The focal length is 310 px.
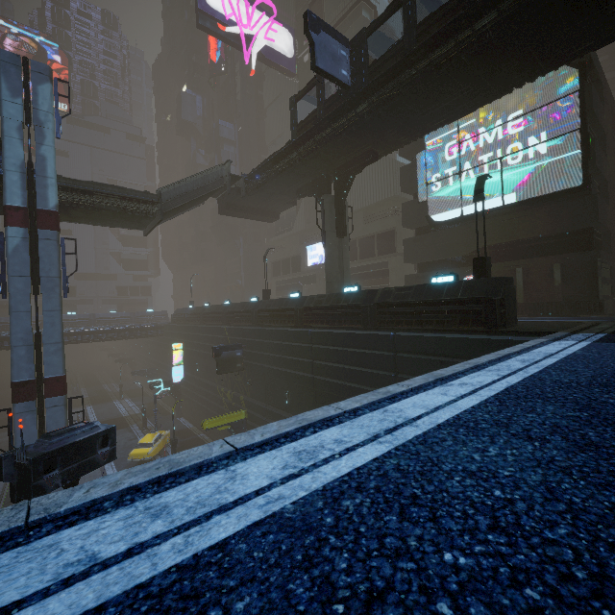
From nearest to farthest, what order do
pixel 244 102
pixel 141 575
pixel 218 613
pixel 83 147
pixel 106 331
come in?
pixel 218 613, pixel 141 575, pixel 106 331, pixel 244 102, pixel 83 147

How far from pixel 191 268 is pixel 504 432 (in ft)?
261

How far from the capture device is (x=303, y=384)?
19.5 m

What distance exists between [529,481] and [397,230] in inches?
1257

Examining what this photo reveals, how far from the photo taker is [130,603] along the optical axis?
1.20 meters

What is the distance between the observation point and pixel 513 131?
19.1m

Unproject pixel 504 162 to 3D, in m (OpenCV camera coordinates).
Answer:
(12.52, -9.22, 19.59)

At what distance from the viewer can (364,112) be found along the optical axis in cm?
1627

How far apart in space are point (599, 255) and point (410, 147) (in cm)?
1508

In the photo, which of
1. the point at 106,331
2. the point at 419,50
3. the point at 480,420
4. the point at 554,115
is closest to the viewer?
the point at 480,420

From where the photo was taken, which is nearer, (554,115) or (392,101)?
(392,101)

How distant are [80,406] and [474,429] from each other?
58.3 m

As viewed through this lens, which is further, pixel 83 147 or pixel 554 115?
pixel 83 147

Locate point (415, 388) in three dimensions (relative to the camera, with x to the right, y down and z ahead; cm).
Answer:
(144, 108, 409)

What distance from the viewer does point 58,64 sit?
70062mm

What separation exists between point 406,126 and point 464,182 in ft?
23.0

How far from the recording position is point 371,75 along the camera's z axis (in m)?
15.4

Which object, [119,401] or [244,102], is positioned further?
[244,102]

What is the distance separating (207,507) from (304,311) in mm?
18422

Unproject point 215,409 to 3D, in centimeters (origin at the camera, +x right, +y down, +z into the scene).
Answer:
(-922, 1029, 3091)

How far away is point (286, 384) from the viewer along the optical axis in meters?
21.3

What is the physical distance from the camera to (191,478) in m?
2.16

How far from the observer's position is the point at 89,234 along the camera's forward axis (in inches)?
2867
